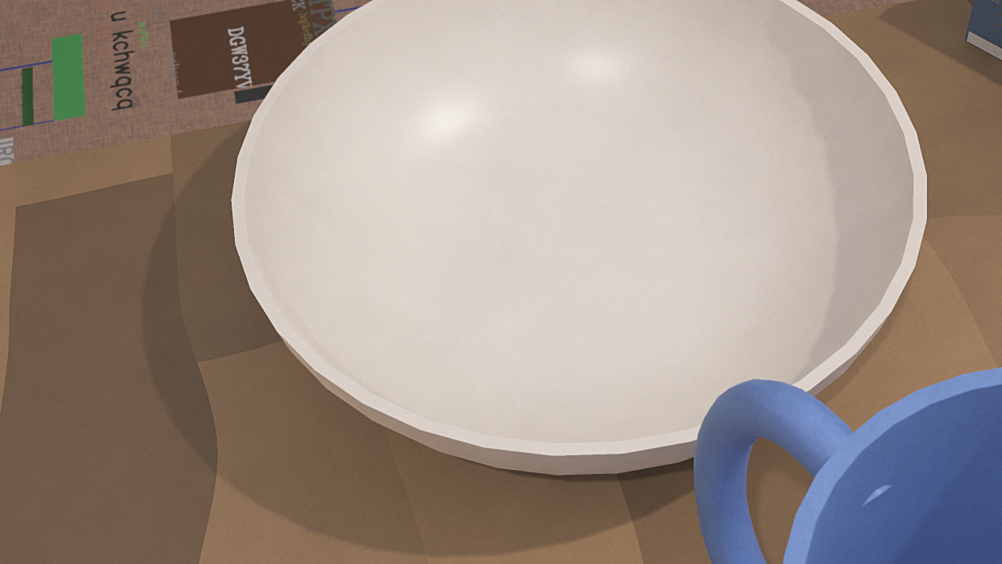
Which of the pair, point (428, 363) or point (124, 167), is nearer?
point (428, 363)

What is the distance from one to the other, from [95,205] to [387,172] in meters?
0.083

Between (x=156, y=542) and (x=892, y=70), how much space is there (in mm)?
242

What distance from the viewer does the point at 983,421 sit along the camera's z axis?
0.792ft

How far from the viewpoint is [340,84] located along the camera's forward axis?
1.334 ft

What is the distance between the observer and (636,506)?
14.00 inches

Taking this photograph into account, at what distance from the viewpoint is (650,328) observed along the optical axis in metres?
0.383

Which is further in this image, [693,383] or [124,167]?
[124,167]

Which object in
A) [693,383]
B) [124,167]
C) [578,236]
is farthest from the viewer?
[124,167]

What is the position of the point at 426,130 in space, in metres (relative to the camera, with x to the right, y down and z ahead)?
(-0.020, -0.041, 0.419)

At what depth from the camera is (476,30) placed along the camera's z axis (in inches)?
16.67

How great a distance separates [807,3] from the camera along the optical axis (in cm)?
147.4

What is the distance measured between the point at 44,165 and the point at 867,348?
0.756 ft

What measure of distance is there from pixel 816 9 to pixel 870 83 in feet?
3.692

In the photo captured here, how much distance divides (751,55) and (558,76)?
5.3cm

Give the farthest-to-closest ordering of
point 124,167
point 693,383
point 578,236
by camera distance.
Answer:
1. point 124,167
2. point 578,236
3. point 693,383

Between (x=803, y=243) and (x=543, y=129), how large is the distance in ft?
0.264

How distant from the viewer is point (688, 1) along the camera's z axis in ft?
1.367

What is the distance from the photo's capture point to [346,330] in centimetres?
37.4

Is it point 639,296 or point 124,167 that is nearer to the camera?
point 639,296

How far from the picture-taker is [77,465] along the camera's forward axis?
37.1cm

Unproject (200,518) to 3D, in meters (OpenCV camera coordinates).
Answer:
(-0.070, 0.055, 0.359)

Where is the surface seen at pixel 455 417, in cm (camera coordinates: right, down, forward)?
(-1.0, 3.1, 35.9)
